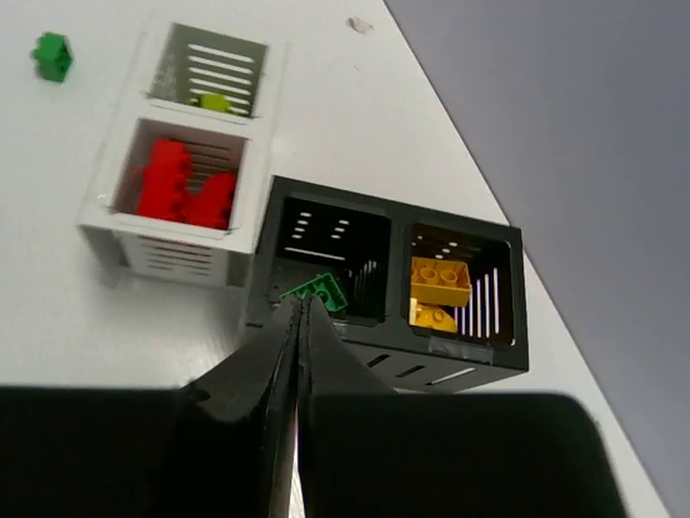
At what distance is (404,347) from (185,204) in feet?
0.600

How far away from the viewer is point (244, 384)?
0.082 m

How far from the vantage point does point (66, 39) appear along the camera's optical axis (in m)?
0.482

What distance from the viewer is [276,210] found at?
32.2 cm

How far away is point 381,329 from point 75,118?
1.185 ft

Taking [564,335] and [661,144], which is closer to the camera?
[661,144]

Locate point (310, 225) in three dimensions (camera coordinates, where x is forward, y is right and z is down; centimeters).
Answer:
(36.6, -2.6, -2.5)

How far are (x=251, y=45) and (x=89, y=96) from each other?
199 millimetres

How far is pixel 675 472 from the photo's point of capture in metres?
0.443

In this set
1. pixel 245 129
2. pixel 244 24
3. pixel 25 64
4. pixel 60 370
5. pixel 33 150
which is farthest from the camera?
pixel 244 24

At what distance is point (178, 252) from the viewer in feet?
1.109

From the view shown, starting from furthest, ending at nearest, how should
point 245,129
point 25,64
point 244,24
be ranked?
point 244,24 → point 25,64 → point 245,129

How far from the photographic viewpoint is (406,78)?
0.582m

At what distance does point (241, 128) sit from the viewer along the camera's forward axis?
339mm

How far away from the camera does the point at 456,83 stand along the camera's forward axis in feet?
1.807

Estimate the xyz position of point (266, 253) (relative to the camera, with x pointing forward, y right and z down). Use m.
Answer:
(0.309, -0.050, -0.004)

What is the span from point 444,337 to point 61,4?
1.693 feet

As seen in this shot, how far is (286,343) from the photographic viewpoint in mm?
113

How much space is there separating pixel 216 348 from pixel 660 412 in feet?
1.278

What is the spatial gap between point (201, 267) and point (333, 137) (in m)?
0.227

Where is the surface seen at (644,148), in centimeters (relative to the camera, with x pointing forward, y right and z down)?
(38.4, 23.1, -8.6)

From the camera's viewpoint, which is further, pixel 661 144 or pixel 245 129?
pixel 661 144

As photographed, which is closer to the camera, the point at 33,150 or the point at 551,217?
the point at 33,150
